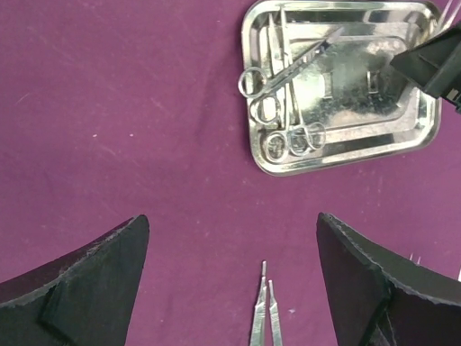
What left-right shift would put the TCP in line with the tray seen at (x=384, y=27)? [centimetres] Right by 15.1 cm
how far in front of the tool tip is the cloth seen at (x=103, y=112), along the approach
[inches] Approx. 5.5 in
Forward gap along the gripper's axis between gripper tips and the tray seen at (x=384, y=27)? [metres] Approx. 0.273 m
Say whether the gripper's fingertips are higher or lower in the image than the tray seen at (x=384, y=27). Lower
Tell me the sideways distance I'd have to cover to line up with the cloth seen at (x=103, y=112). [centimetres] Left by 11.2 cm
